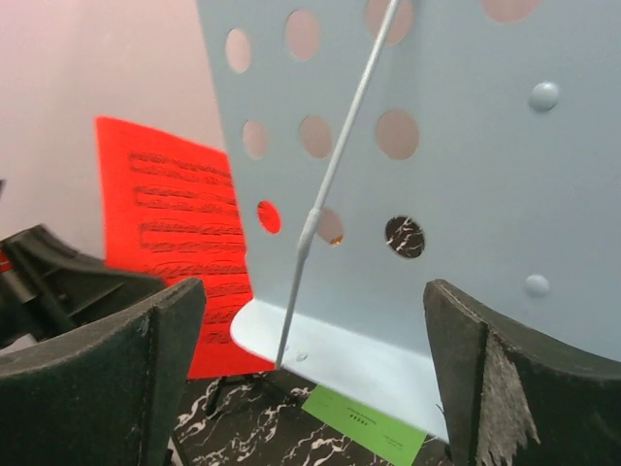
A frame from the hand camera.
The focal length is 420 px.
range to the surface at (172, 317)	12.4 centimetres.
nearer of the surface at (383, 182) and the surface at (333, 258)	The surface at (383, 182).
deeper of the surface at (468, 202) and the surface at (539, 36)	The surface at (468, 202).
